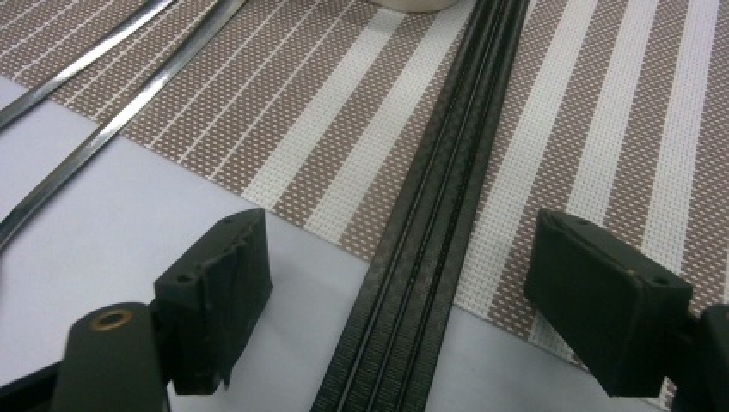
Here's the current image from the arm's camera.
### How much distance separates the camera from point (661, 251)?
108 mm.

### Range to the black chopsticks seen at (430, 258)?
103 mm.

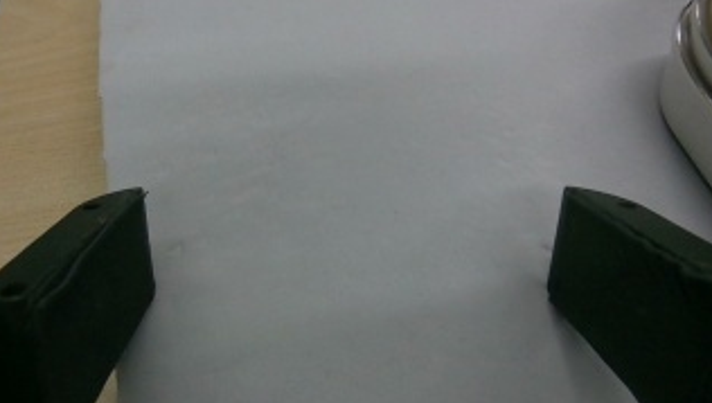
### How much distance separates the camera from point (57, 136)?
138 mm.

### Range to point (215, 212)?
116 mm.

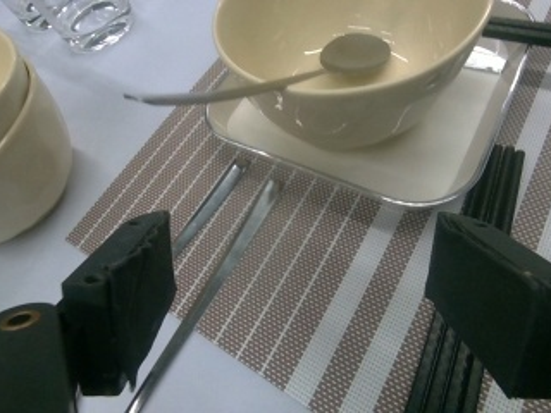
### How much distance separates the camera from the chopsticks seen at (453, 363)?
148 mm.

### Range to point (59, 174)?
213 mm.

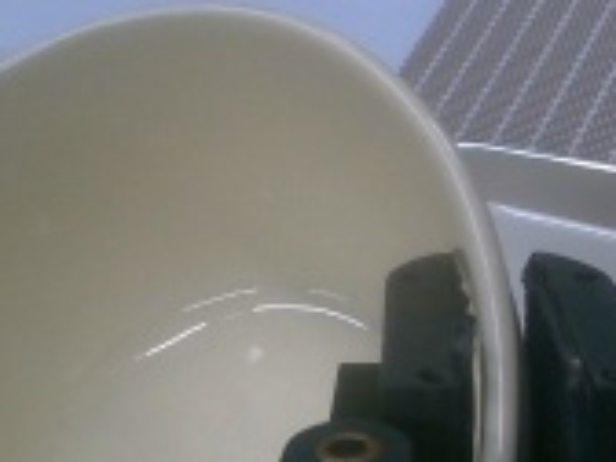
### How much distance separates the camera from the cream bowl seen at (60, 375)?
159 mm.

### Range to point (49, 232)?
146 mm.

